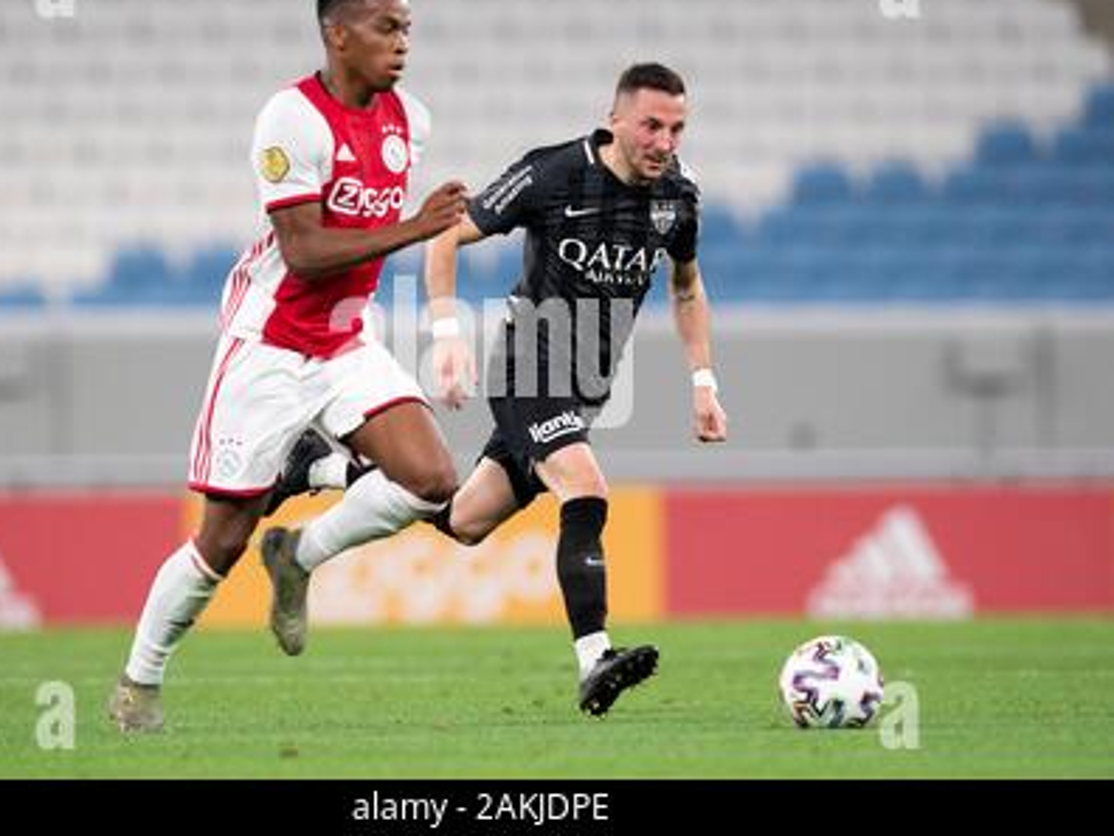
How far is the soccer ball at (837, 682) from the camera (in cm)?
1568.7
